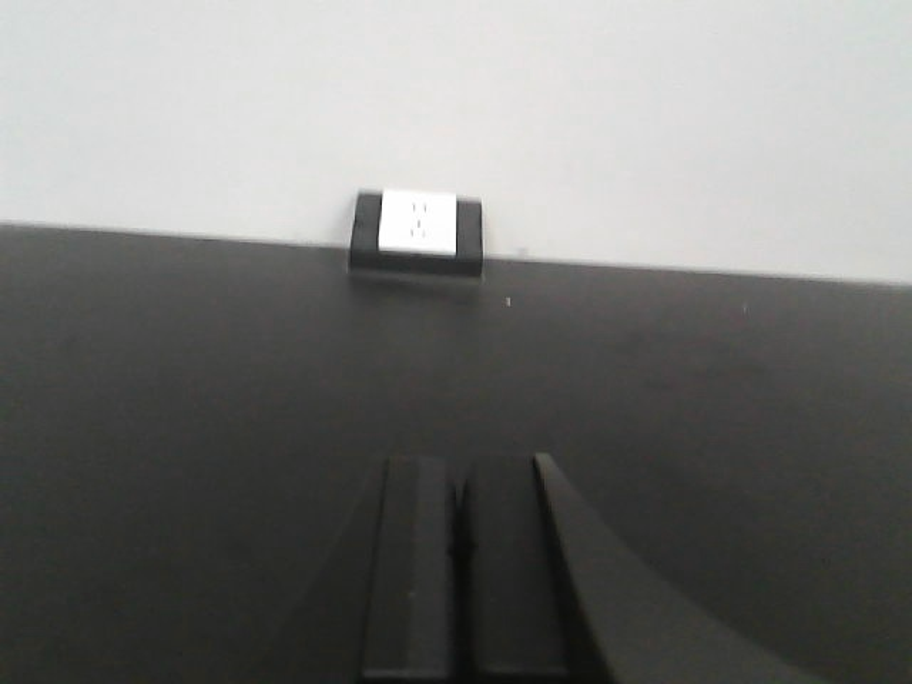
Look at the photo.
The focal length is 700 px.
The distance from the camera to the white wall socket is 31.5 in.
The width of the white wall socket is 3.3 in.
